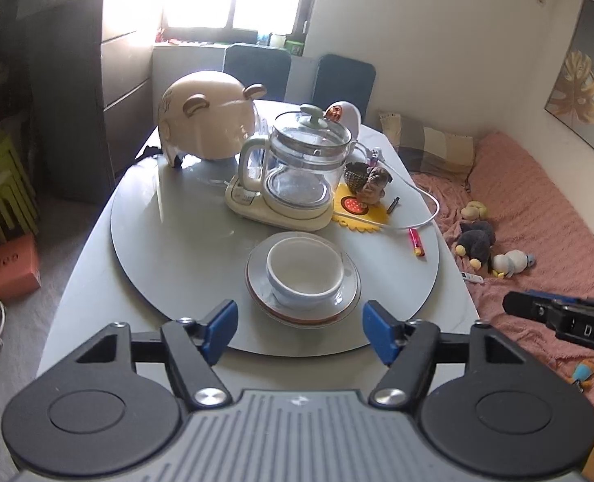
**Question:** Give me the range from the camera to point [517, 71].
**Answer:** ~147 centimetres.

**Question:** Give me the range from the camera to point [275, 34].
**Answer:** ~150 centimetres.

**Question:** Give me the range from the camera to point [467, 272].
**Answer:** ~122 centimetres.

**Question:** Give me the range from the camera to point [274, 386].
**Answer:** ~43 centimetres.

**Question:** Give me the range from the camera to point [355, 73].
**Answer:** ~159 centimetres.

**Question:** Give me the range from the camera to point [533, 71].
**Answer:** ~142 centimetres.

